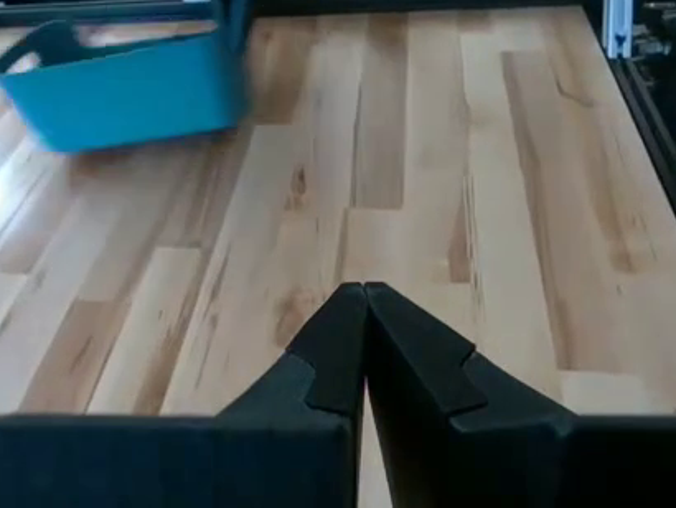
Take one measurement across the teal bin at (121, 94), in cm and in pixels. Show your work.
Real size: about 18.2 cm
Edge pixels: (0, 87), (244, 87)
Size in pixels = 244 - 0 = 244 px
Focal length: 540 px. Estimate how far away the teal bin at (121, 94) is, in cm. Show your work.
Depth = focal length * real size / size in pixels = 540 * 18.2 / 244 = 40.3 cm
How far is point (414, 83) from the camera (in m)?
0.494
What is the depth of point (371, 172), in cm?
41.9
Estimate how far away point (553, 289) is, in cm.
33.0
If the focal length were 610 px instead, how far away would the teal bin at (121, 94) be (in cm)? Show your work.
Depth = focal length * real size / size in pixels = 610 * 18.2 / 244 = 45.5 cm
